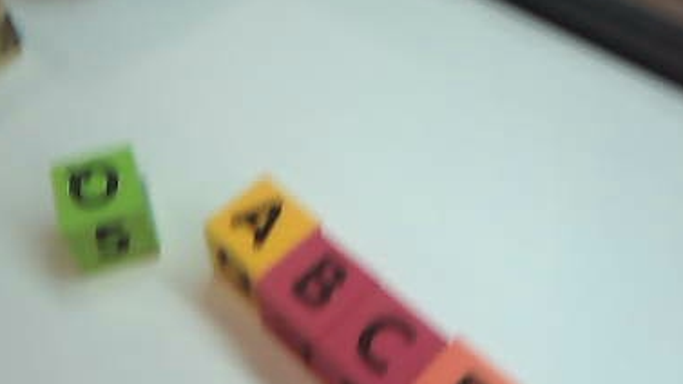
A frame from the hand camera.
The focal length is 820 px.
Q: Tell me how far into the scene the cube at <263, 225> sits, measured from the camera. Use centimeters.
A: about 47.3 centimeters
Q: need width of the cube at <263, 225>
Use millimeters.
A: about 64 millimeters
